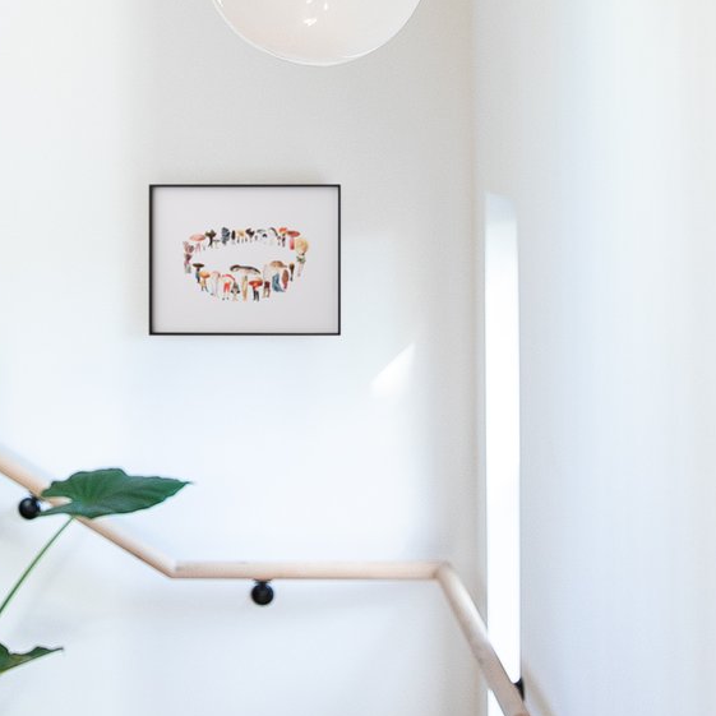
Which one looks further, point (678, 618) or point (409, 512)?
point (409, 512)

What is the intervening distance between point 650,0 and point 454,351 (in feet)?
4.97

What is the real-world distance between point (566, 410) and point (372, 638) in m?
1.18

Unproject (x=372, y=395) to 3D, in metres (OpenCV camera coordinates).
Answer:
(0.03, 0.09, 3.19)

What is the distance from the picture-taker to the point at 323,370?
319 cm

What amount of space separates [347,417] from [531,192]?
2.92 ft

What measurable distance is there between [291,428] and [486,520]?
503mm

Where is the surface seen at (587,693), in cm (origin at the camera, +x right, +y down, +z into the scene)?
(36, 52, 212)

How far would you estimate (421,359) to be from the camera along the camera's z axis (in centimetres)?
320

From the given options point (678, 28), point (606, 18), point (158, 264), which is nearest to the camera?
point (678, 28)

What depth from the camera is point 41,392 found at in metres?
3.14

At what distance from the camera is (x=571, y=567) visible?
2.22 metres

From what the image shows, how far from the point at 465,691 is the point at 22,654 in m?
1.04

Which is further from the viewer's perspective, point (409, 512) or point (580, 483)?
point (409, 512)

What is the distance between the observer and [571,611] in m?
2.22

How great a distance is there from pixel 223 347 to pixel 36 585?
2.36 ft

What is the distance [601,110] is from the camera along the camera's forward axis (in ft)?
6.56

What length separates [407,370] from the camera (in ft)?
10.5

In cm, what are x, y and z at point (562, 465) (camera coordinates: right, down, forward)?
(34, 18, 227)

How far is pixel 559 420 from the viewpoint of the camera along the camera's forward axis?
7.51 ft

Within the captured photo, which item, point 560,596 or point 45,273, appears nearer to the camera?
point 560,596

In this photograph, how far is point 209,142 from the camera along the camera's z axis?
314cm

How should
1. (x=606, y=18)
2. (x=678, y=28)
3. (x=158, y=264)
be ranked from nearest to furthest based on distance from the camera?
(x=678, y=28) → (x=606, y=18) → (x=158, y=264)
